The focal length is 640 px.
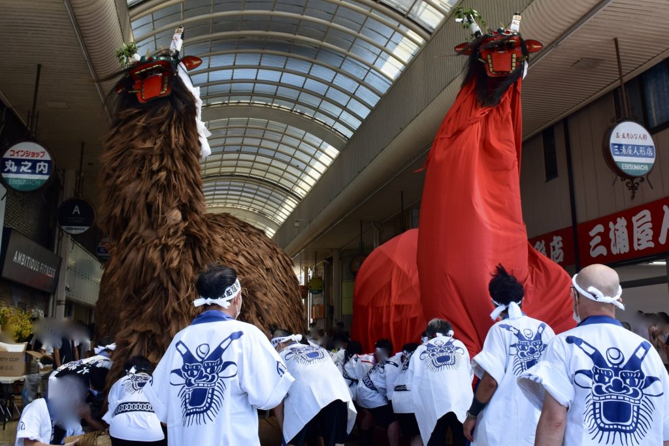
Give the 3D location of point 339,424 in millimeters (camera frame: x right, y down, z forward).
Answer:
(44, 1812, 5730)

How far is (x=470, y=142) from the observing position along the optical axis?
5746 millimetres

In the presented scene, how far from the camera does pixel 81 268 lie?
19.1m

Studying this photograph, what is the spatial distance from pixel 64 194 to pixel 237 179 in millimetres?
13825

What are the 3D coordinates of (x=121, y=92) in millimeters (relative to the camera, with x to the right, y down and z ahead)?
(-1667, -1021, 4973)

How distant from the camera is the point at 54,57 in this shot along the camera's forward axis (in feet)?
30.2

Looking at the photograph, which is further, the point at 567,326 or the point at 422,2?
the point at 422,2

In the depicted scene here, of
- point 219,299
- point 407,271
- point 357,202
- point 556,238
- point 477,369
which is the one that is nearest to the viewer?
point 219,299

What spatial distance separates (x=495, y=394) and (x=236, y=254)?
8.88 ft

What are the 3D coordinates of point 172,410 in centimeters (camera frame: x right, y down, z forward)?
(-80, 92, 312)

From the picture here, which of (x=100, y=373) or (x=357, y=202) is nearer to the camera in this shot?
(x=100, y=373)

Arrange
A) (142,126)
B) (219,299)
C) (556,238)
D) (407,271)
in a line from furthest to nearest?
(556,238) → (407,271) → (142,126) → (219,299)

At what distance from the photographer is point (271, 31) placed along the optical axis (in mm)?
16125

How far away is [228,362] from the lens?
120 inches

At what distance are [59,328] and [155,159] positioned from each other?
6.29 meters

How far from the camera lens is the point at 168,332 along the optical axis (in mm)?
4168

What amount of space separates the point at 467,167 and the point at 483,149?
294 millimetres

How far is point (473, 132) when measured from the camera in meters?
5.79

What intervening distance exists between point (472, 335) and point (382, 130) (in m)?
10.4

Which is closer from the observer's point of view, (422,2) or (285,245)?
(422,2)

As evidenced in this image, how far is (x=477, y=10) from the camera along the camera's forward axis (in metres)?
10.8

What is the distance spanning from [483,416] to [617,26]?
6.66 m

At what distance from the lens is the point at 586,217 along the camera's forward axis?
11.4m
